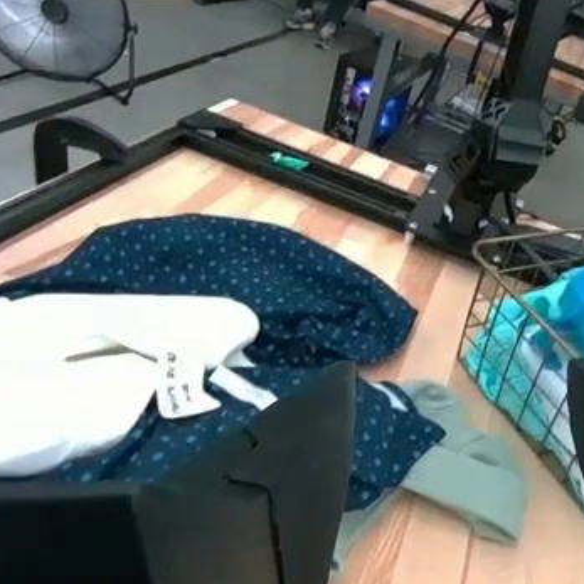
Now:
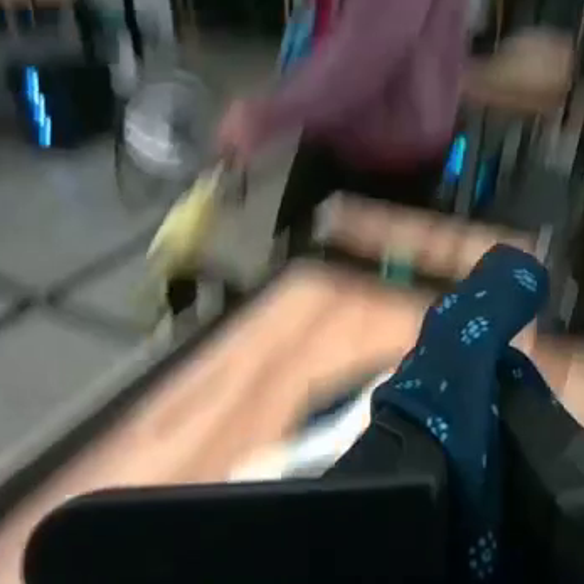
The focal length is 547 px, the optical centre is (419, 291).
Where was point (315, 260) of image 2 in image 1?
[202, 147]
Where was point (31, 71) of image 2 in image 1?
out of view
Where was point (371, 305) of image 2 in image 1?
[256, 197]
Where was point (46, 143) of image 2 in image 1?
out of view
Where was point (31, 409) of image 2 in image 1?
out of view
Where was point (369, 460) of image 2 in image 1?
on the gripper
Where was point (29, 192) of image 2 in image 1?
out of view
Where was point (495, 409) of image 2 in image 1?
on the gripper
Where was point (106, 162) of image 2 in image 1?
out of view
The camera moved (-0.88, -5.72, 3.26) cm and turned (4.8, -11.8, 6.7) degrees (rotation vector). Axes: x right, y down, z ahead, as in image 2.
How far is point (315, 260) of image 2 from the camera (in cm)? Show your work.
Match in image 1: (202, 147)
Lens distortion: small
Corrected for the turn = (202, 147) rotated by (-4.8, 11.8, -6.7) degrees = (315, 220)
Disparity in y = 220 - 260 = -40 px
Pixels from centre = 220 - 291 = -71 px
Depth = (focal length * move down - pixels from centre * move ahead) / disparity = (547 * (-5.72) - (-71) * 3.26) / (-40) = (-3128.84 - (-231.46)) / (-40) = -2897.38 / (-40) = 72.4 cm
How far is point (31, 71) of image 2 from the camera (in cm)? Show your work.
Match in image 1: out of view, so can't triangulate
Estimated depth: about 302.9 cm
